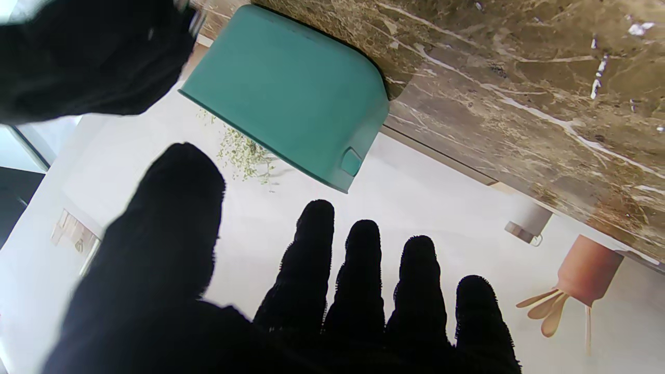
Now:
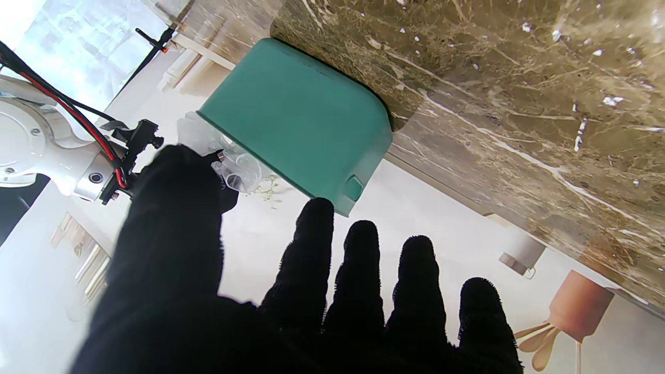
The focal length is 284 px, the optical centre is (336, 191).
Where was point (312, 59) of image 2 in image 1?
[297, 24]
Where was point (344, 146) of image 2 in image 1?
[337, 116]
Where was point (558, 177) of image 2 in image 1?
[571, 133]
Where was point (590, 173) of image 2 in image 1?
[608, 123]
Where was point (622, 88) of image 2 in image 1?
[654, 10]
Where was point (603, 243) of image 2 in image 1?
[617, 203]
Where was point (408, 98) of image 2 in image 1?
[404, 58]
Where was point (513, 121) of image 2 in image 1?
[521, 70]
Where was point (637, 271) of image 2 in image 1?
[652, 230]
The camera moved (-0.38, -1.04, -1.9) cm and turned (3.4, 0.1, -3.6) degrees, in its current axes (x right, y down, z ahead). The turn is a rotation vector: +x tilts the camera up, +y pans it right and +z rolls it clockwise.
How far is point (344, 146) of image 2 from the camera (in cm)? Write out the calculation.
Same point in image 1: (337, 116)
Lens distortion: small
Corrected for the turn = (337, 116) rotated by (-3.4, -0.1, 3.6) degrees = (341, 134)
Disparity in y = 134 − 146 = -12 px
Pixels from centre = 134 − 191 = -57 px
Depth = (focal length × move down − pixels from centre × move ahead) ÷ disparity = (284 × (-1.04) − (-57) × (-1.9)) ÷ (-12) = (-295.36 − 108.3) ÷ (-12) = -403.66 ÷ (-12) = 33.6 cm
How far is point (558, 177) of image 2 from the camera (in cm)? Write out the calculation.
Same point in image 1: (571, 133)
Lens distortion: small
Corrected for the turn = (571, 133) rotated by (-3.4, -0.1, 3.6) degrees = (571, 165)
Disparity in x = 571 − 558 = 13 px
Pixels from centre = 571 − 336 = 235 px
Depth = (focal length × move right − pixels from centre × move ahead) ÷ disparity = (284 × (-0.38) − 235 × (-1.9)) ÷ 13 = (-107.92 − (-446.5)) ÷ 13 = 338.58 ÷ 13 = 26.0 cm
